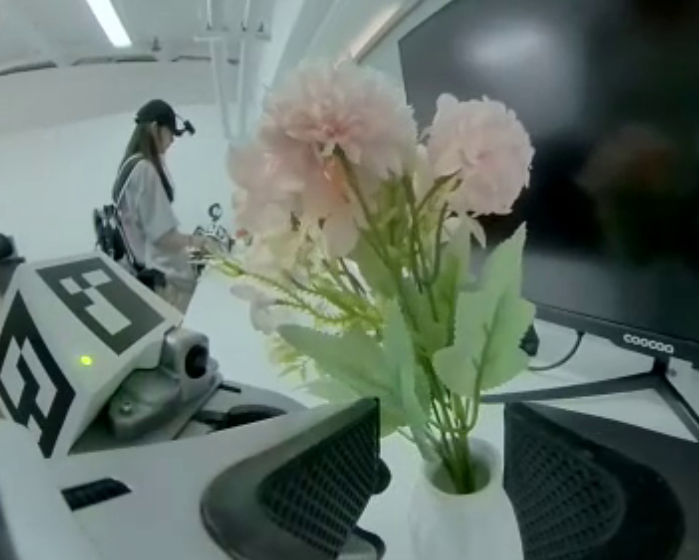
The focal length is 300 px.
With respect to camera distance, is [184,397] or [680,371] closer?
[184,397]

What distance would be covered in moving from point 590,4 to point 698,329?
10.28 inches

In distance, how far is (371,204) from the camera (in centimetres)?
9.8

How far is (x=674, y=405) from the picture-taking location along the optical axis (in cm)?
17.1

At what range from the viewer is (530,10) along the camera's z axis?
0.164 meters

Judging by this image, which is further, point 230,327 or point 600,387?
point 230,327

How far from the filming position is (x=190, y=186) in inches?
125.54

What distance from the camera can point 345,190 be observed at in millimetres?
99

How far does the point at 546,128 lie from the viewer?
0.195m

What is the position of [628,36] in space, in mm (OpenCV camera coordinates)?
(177, -167, 106)

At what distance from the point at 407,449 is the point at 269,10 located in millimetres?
1890

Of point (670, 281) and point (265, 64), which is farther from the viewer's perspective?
point (265, 64)

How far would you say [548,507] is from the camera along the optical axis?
0.062 meters

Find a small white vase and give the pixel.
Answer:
(461, 507)

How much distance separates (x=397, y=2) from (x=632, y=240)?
1288 millimetres

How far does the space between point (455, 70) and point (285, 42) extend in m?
1.761

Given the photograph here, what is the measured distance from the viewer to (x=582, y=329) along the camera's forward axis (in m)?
0.222

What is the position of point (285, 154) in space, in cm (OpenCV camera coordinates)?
(-2.3, -4.2, 10.1)
